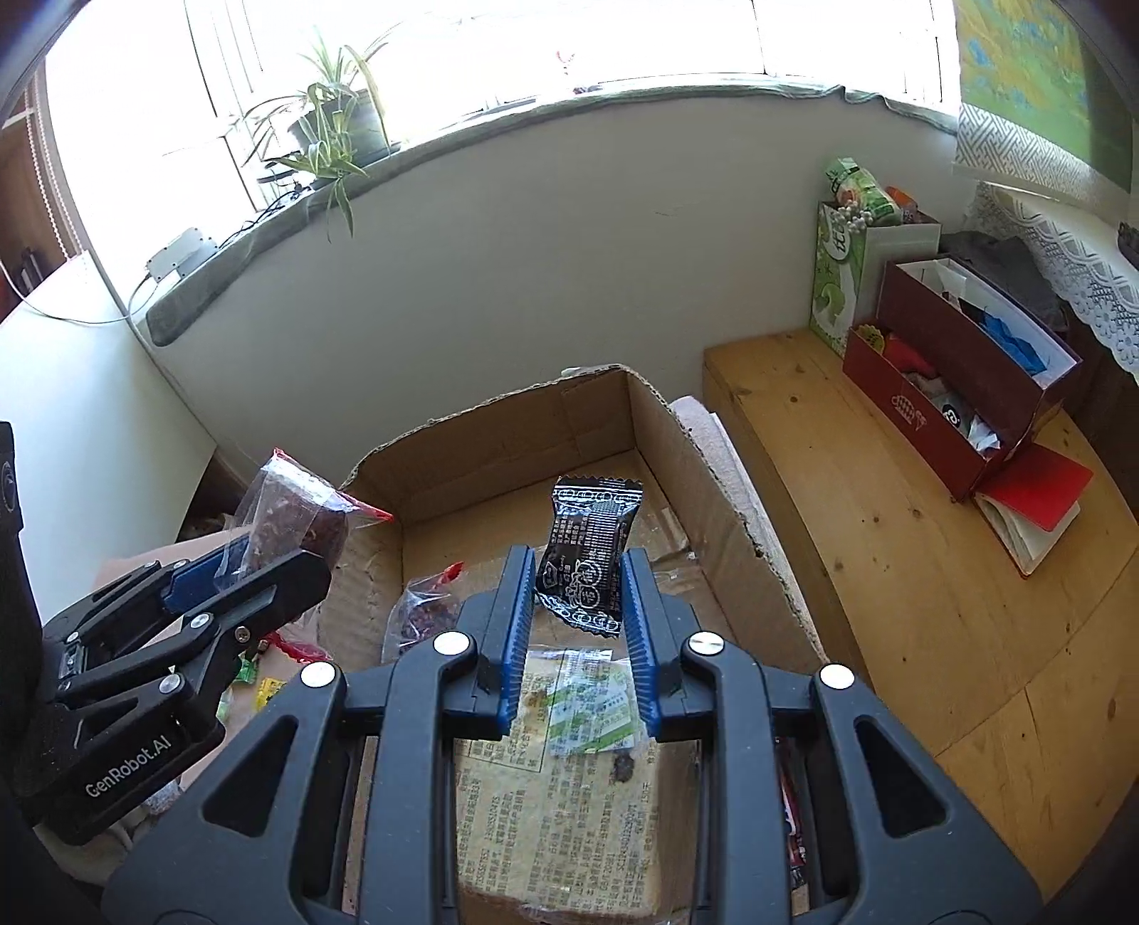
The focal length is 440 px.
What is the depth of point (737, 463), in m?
0.237
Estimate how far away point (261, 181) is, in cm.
70.8
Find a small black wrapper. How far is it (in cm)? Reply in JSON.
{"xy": [579, 576], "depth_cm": 11.7}
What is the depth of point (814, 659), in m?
0.109
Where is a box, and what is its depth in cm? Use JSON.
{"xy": [848, 261], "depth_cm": 51.4}
